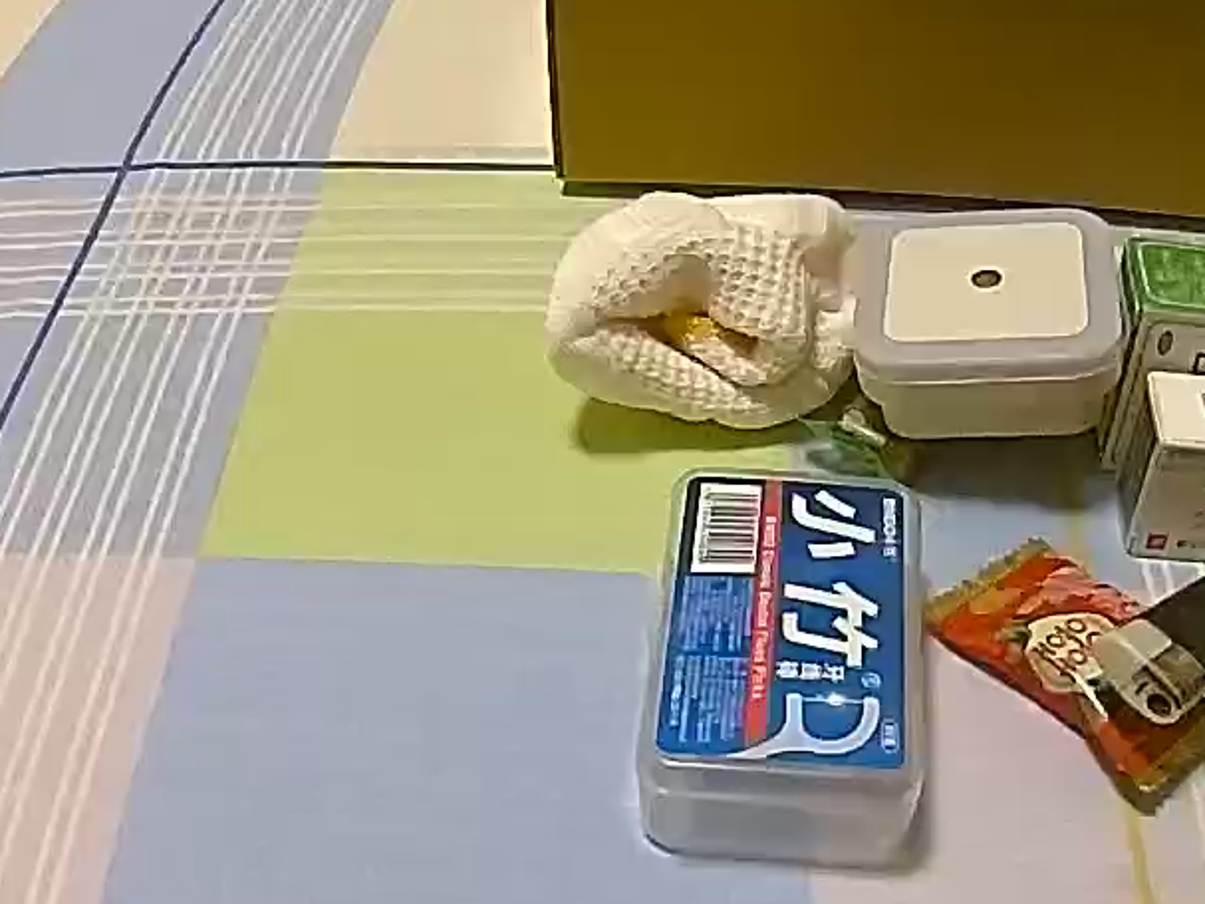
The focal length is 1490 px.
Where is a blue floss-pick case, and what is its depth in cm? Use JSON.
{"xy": [791, 668], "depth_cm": 29.4}
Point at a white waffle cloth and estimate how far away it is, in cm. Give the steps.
Location: (701, 304)
Edges: (698, 423), (702, 198)
Apparent span = √((702 − 698)² + (423 − 198)²) = 225 px
Real span ≈ 5.6 cm
Distance = focal length × real span ÷ apparent span = 1490 × 5.6 ÷ 225 = 37.1 cm
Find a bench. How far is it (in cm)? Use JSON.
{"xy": [6, 628], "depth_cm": 32.8}
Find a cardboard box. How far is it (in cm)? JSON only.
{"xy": [1078, 12], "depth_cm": 39.0}
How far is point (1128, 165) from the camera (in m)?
0.434
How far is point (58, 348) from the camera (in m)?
0.393
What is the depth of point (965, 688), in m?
0.332
